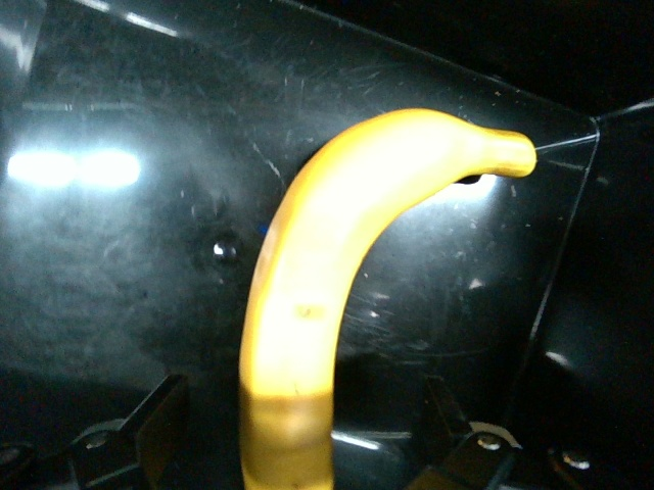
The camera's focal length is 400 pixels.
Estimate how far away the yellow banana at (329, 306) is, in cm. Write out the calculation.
Actual span: about 14.4 cm
Endpoints: (241, 446), (450, 116)
Span in pixels = sqrt((450 - 241)^2 + (446 - 116)^2) = 391 px
Depth = focal length * actual span / span in pixels = 400 * 14.4 / 391 = 14.7 cm
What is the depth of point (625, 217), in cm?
16.5
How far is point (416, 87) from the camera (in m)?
0.174
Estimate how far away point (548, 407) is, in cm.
17.5
